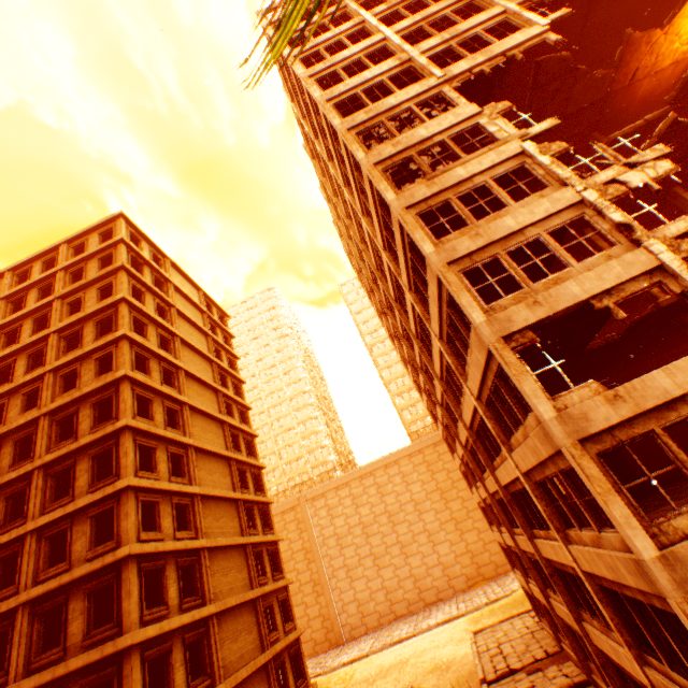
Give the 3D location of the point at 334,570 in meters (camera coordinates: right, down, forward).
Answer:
(-1.25, 31.00, 47.12)

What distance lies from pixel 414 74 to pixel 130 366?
22.2 metres

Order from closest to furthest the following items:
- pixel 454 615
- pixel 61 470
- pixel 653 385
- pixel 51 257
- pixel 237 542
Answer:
pixel 653 385 < pixel 61 470 < pixel 237 542 < pixel 51 257 < pixel 454 615

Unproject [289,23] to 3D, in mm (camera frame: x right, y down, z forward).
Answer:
(-208, -1227, 1315)

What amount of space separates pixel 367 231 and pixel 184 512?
778 inches

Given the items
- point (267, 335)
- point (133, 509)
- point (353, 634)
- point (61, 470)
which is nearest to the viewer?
point (133, 509)

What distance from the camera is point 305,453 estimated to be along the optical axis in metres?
64.9

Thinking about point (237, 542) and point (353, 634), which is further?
point (353, 634)

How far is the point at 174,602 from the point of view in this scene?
1582 centimetres

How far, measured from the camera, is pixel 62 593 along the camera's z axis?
580 inches

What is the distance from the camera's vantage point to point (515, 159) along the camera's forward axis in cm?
1226

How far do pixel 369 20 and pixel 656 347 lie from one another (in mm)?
24664

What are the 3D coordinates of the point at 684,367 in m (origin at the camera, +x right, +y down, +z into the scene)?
(7.84, 0.53, 7.92)

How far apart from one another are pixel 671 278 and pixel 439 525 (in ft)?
150

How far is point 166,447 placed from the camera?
19969 mm

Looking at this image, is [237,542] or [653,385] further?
[237,542]

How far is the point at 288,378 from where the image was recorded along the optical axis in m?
73.4

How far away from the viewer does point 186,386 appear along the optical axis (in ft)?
80.8

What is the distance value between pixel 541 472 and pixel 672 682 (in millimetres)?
5088

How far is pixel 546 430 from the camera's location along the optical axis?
8.33 metres

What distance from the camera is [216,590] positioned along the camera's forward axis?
18.7 meters

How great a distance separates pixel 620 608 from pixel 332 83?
25.7m

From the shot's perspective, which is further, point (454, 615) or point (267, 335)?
point (267, 335)
